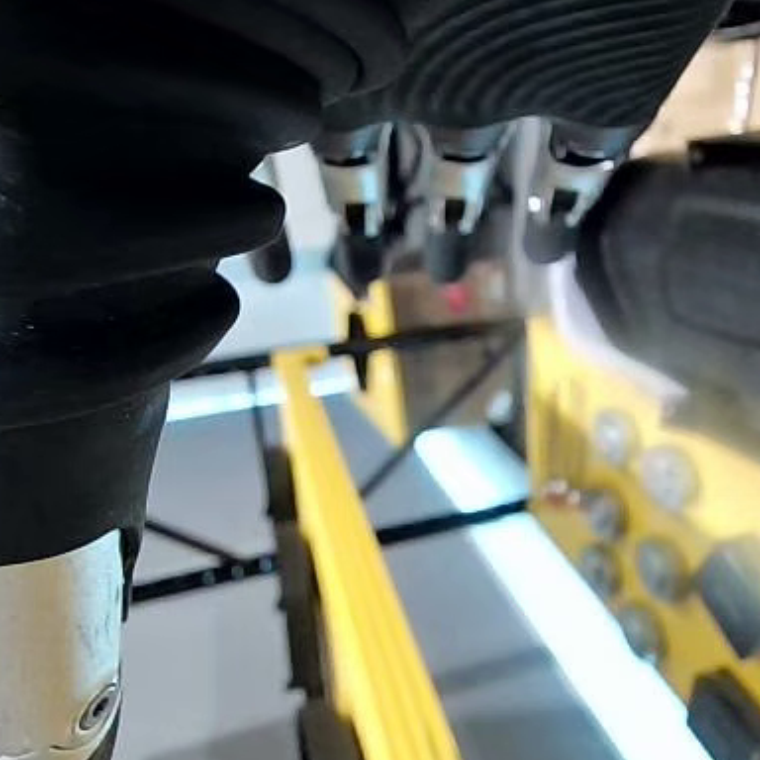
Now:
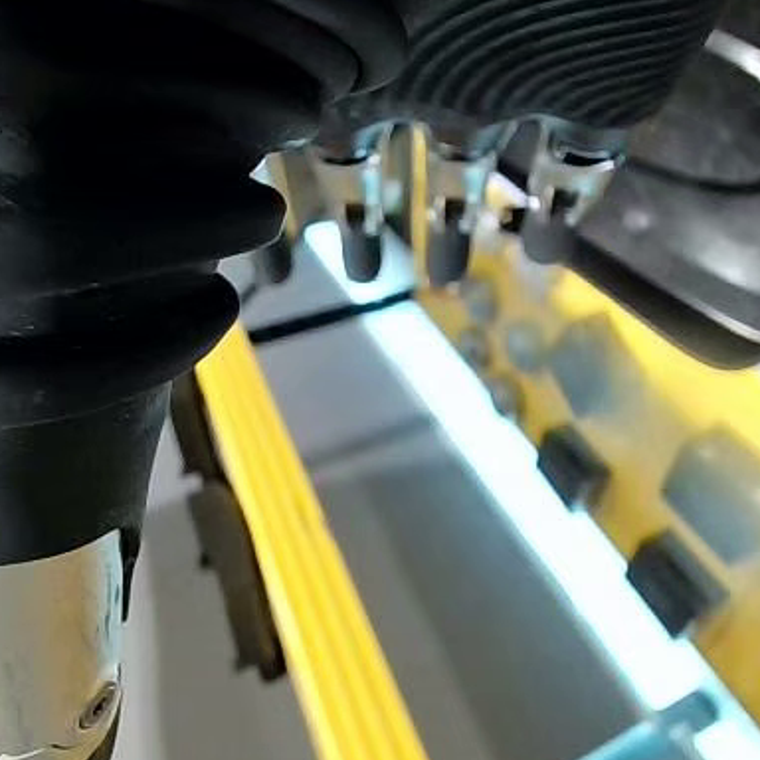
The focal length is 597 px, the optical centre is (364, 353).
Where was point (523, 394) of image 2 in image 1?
[664, 629]
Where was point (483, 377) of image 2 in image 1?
[612, 605]
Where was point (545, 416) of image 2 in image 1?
[695, 658]
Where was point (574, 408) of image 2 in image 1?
[735, 648]
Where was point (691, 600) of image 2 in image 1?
out of view
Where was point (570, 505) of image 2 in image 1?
out of view
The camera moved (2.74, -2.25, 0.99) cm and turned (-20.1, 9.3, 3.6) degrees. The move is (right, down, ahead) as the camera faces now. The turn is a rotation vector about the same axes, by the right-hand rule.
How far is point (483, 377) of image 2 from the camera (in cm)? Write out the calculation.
In image 1: (612, 605)
Lens distortion: small
With the camera's turn undone = (612, 605) rotated by (20.1, -9.3, -3.6) degrees = (498, 364)
Disparity in x = 498 - 483 = 15 px
Pixels from centre = 498 - 364 = 134 px
Depth = (focal length * move right - pixels from centre * move ahead) / disparity = (597 * 2.74 - 134 * 0.99) / 15 = (1635.78 - 132.66) / 15 = 1503.12 / 15 = 100.2 cm
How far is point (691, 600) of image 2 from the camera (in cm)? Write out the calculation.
In image 1: out of view, so can't triangulate
Depth ~ 72.0 cm
